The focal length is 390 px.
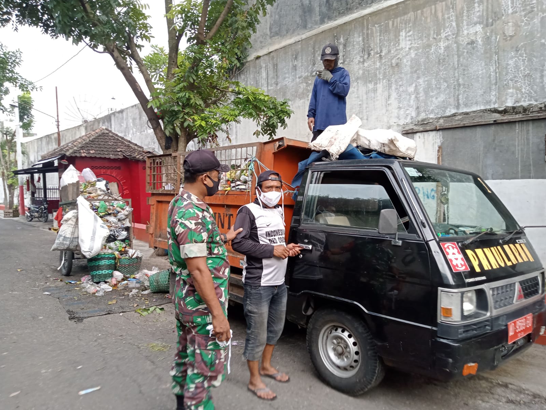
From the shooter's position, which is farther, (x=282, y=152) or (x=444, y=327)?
(x=282, y=152)

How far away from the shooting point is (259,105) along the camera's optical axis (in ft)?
24.5

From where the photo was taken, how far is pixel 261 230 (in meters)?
3.14

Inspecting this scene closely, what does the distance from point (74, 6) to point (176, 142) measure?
2875mm

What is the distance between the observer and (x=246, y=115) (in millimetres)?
7593

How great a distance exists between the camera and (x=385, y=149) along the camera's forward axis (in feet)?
12.2

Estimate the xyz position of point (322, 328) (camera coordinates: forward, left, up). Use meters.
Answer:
(3.26, -0.41, -1.03)

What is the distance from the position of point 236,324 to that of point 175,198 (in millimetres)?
2797

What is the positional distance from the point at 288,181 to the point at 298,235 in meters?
0.94

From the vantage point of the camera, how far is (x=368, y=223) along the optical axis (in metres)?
3.10

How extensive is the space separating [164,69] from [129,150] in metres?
5.27

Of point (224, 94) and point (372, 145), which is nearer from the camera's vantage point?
point (372, 145)

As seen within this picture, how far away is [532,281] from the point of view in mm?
3072

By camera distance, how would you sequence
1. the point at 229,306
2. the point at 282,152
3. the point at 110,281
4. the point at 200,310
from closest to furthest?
the point at 200,310 < the point at 282,152 < the point at 229,306 < the point at 110,281

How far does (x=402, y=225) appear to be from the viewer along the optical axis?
2861 mm

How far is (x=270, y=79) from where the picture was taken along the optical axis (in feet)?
34.2

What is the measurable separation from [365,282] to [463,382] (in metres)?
1.40

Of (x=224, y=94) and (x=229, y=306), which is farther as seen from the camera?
(x=224, y=94)

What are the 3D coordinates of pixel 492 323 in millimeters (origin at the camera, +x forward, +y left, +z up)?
(2633, -1482, -800)

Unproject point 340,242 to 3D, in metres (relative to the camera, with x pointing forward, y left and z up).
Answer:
(3.16, -0.55, -0.31)

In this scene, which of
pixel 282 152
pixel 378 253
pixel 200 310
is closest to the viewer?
pixel 200 310

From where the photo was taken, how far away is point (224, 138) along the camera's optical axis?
1172 centimetres

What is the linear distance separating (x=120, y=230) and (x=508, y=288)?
21.1 feet
